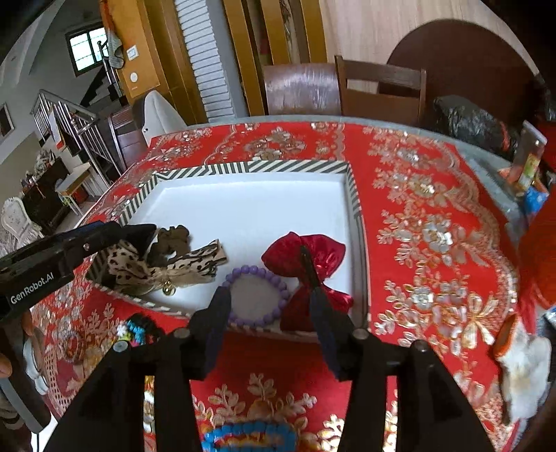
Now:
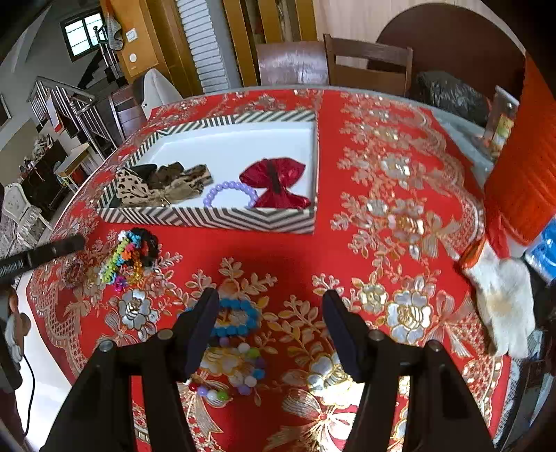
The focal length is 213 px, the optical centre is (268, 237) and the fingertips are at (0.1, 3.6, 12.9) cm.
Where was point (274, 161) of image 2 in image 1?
[306, 239]
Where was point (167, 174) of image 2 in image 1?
[169, 243]
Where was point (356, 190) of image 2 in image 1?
[401, 276]
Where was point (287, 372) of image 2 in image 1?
out of view
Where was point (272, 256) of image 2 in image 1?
[310, 372]
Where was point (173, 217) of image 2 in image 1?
[184, 318]
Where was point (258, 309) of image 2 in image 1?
[296, 430]
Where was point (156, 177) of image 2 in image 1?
[155, 248]
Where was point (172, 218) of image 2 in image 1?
[182, 317]
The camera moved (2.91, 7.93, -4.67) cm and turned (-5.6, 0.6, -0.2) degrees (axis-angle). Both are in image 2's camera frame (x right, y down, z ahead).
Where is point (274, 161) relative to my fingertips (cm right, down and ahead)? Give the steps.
Match in image 1: (306, 239)
Lens distortion: too large to triangulate
Estimated depth ≈ 25.6 cm
Right of the camera ≈ 0.8 cm
Down from the camera ≈ -9.6 cm
Offset = (right, down, depth) − fingertips = (0.8, -9.6, 25.6) − (0.1, 3.6, 12.9) = (0.7, -13.2, 12.7) cm
Is that point where the fingertips would close? no
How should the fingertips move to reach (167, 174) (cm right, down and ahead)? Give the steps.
Match in image 1: (169, 243)
Lens distortion: too large to triangulate
Estimated depth ≈ 28.3 cm
Right of the camera ≈ -15.1 cm
Down from the camera ≈ -9.5 cm
Offset = (right, down, depth) − fingertips = (-15.1, -9.5, 28.3) − (0.1, 3.6, 12.9) = (-15.2, -13.1, 15.4) cm
Is that point where the fingertips would close? no
